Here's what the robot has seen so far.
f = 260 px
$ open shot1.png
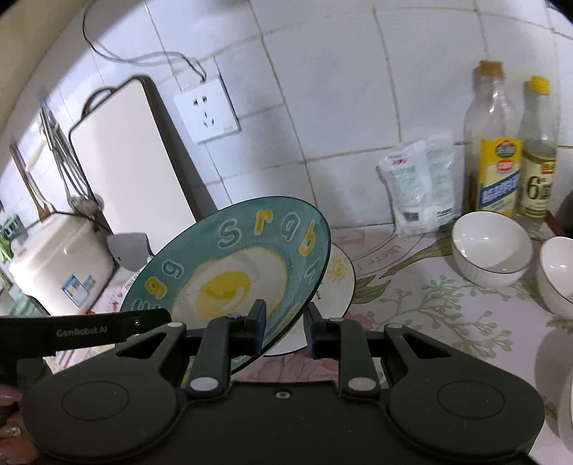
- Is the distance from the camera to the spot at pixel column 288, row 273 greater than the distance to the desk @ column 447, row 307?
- no
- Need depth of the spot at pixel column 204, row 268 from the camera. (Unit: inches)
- 9.6 in
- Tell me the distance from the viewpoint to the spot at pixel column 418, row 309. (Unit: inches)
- 11.6 in
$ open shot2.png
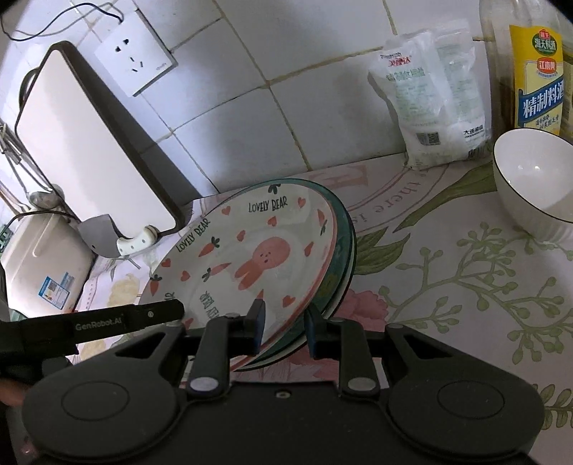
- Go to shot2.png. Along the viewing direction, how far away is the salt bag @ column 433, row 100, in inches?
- 7.7 in
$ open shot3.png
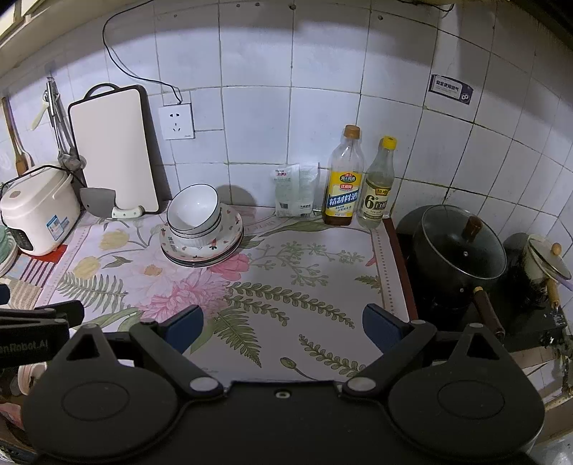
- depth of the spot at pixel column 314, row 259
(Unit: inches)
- 24.4 in
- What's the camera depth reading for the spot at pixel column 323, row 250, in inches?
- 25.1 in
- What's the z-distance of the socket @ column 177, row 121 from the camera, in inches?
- 22.3 in
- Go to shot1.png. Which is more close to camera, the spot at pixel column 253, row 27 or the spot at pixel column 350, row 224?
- the spot at pixel column 253, row 27
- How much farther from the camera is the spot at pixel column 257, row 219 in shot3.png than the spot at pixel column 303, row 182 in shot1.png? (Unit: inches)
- 11.0 in
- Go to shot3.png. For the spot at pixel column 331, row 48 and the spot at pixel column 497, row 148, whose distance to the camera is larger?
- the spot at pixel column 497, row 148
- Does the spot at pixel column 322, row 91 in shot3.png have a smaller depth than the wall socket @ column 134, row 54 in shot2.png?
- no
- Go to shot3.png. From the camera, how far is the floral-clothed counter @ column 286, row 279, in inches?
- 22.8 in
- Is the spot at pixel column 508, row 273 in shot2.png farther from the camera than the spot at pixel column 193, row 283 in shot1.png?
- no
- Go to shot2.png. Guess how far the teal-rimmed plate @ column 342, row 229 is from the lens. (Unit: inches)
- 6.3 in
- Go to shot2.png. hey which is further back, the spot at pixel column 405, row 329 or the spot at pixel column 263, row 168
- the spot at pixel column 263, row 168
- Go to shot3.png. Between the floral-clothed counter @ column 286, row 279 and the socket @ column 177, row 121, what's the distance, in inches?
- 18.2 in
